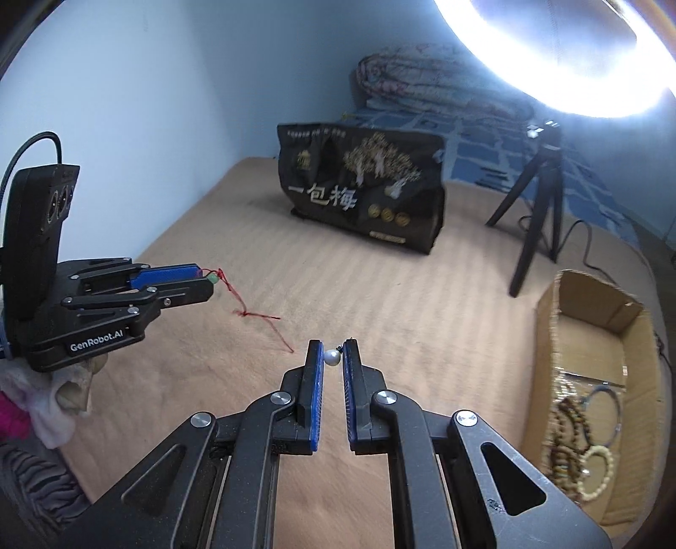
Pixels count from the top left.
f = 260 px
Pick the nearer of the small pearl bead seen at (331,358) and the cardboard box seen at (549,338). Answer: small pearl bead
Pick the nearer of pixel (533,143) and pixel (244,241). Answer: pixel (244,241)
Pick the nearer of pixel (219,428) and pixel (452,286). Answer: pixel (219,428)
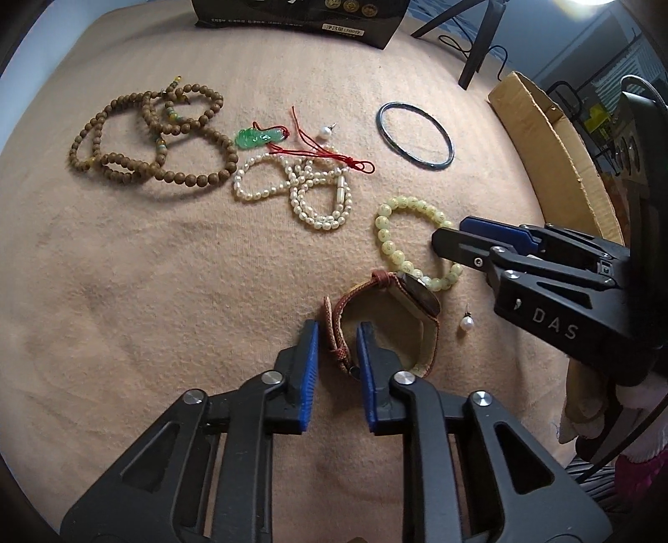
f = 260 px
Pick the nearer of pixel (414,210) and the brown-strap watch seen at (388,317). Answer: brown-strap watch seen at (388,317)
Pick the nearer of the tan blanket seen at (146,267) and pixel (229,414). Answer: pixel (229,414)
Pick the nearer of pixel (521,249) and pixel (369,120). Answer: pixel (521,249)
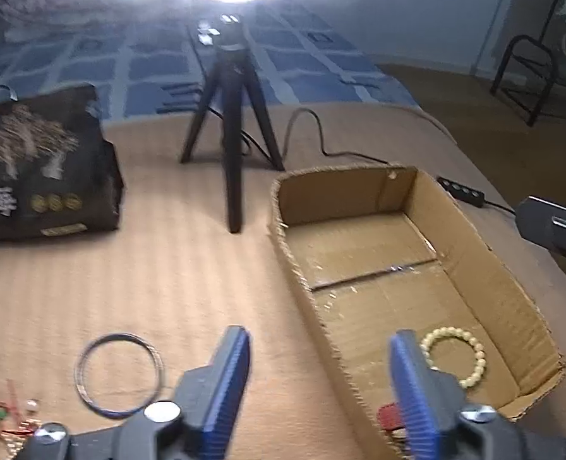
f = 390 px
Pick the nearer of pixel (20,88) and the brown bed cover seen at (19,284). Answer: brown bed cover seen at (19,284)
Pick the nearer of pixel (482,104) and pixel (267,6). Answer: pixel (267,6)
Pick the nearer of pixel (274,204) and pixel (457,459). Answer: pixel (457,459)
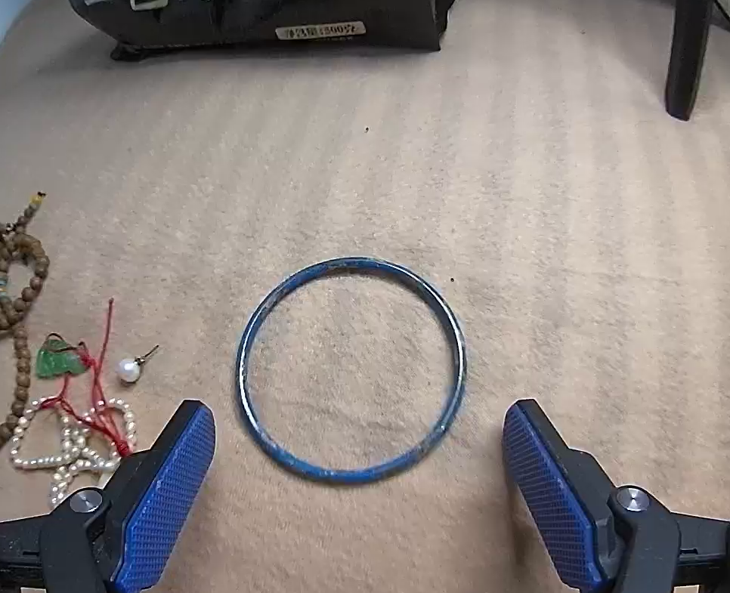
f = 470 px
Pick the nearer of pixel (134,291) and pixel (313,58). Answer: pixel (134,291)
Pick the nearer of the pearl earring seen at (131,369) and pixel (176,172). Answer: pearl earring seen at (131,369)
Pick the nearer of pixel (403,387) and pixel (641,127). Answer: pixel (403,387)
